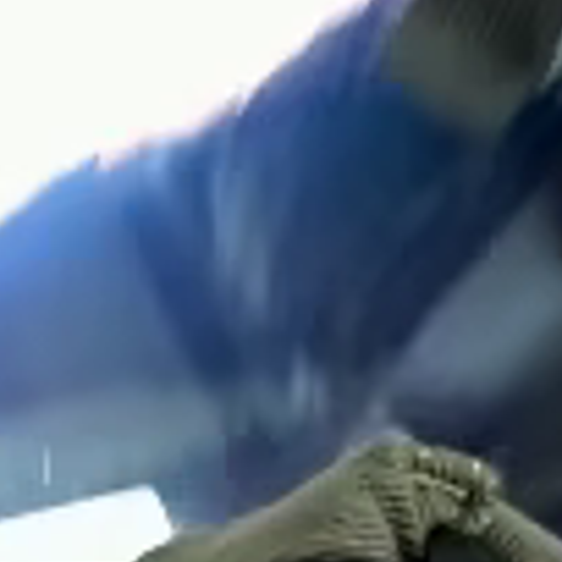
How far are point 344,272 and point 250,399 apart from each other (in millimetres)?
143

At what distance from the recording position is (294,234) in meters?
0.88

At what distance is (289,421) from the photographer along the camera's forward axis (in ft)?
2.54

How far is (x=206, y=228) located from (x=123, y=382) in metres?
0.14

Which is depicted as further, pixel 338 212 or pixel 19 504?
pixel 338 212

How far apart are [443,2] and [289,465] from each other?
0.56 m

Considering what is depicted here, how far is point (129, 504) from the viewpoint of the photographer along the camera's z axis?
69.2cm

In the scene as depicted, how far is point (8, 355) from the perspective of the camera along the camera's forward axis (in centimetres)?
72.0

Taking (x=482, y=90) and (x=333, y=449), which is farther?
(x=482, y=90)

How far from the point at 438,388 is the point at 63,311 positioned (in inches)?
9.67

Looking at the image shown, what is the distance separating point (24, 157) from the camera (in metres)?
0.81

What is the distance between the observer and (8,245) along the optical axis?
0.77 m

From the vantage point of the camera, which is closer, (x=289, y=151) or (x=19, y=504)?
(x=19, y=504)

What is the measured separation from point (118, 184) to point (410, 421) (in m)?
0.23

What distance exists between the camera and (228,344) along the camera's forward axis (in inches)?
31.23

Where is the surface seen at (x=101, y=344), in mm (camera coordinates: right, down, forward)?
(-100, 36, 752)

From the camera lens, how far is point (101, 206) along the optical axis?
81.7cm

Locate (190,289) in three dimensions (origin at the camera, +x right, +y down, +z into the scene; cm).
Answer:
(-5.5, 0.5, 80.9)

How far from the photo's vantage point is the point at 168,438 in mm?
731

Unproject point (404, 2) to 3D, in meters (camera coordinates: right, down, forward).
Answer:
(0.104, -0.231, 1.115)

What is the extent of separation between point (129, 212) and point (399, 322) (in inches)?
7.47
